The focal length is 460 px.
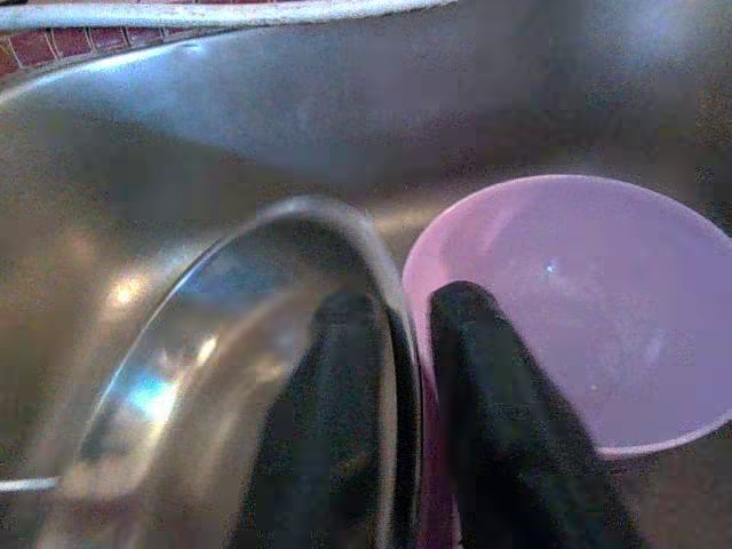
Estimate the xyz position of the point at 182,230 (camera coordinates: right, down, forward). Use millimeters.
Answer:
(-116, -24, 285)

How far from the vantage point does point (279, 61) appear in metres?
0.231

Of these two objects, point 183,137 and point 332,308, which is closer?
point 332,308

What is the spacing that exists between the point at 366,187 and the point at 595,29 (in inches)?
5.73

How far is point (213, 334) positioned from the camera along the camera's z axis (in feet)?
0.628

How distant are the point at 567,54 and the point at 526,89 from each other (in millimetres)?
25

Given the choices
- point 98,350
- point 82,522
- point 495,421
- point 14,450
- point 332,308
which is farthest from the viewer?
point 98,350

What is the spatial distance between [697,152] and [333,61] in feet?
0.658

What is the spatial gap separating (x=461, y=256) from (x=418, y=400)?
0.502ft

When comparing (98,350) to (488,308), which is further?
(98,350)

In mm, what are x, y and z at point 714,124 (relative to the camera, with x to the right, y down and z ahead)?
(178, -74, 234)

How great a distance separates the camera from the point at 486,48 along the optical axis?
0.230m

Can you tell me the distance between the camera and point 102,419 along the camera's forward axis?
19.6 cm

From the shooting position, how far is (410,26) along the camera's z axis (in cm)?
22.0

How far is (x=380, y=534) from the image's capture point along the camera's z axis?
67 mm

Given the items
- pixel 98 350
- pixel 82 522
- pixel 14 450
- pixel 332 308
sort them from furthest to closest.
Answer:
pixel 98 350 > pixel 14 450 > pixel 82 522 > pixel 332 308

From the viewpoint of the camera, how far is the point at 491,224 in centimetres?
23.4

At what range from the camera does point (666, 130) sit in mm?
249

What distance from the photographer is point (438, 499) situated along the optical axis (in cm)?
7.9

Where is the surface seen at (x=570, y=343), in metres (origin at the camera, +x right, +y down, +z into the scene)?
(0.087, 0.032, 0.195)

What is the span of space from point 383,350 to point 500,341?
2.0 centimetres

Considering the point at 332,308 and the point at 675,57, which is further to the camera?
the point at 675,57

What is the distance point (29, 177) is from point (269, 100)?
0.130m
